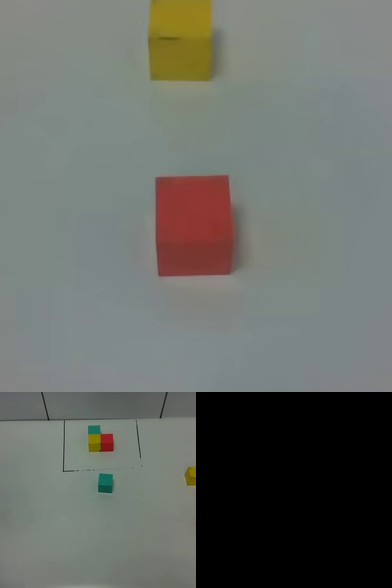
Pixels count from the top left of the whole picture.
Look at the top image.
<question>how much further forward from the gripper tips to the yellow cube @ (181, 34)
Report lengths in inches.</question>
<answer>13.8 in</answer>
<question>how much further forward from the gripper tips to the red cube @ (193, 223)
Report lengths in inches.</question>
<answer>9.2 in</answer>
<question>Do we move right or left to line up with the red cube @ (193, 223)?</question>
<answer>right</answer>
